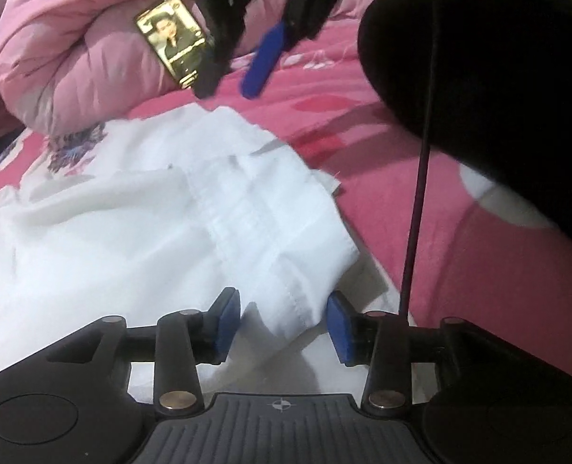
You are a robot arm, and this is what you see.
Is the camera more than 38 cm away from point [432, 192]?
Nope
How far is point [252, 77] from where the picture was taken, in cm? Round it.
The depth is 23 cm.
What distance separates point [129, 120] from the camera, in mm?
It's roughly 434 mm from the lens.
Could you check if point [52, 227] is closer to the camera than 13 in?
Yep
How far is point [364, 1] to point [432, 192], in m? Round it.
Close to 0.42 m.
